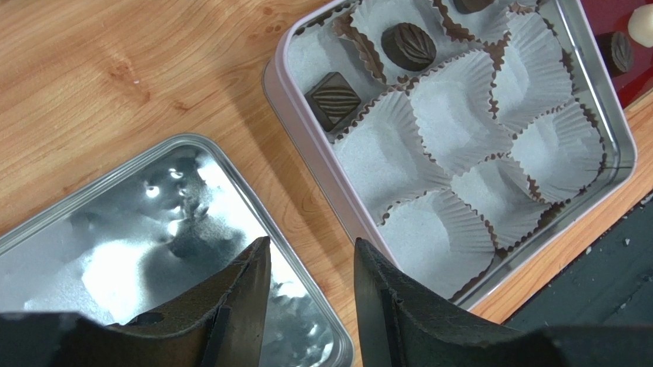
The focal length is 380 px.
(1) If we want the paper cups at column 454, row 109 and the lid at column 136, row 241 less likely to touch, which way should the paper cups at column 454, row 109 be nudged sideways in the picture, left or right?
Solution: right
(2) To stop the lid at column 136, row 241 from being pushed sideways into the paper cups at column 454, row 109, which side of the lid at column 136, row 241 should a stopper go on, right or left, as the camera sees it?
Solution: right
